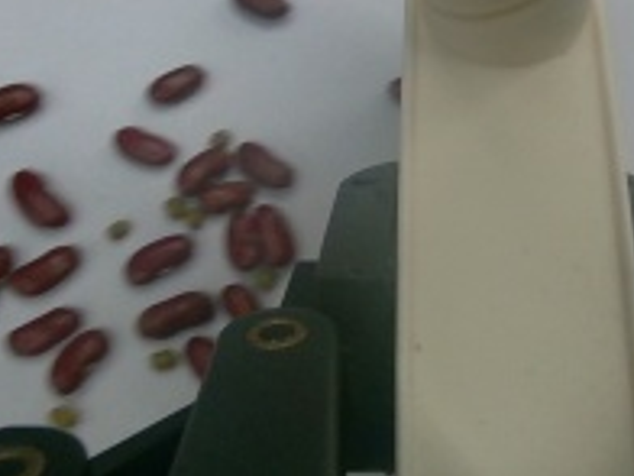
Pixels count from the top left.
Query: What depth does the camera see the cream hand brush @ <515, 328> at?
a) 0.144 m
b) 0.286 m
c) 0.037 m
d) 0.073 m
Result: d)
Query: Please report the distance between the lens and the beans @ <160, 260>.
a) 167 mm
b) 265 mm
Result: a)
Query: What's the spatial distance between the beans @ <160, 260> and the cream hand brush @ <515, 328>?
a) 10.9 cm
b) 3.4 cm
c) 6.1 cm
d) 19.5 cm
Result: a)
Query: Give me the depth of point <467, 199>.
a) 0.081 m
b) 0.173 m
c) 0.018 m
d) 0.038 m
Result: a)
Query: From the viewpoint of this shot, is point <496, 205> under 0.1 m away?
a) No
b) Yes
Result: b)
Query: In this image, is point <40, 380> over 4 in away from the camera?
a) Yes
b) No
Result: a)
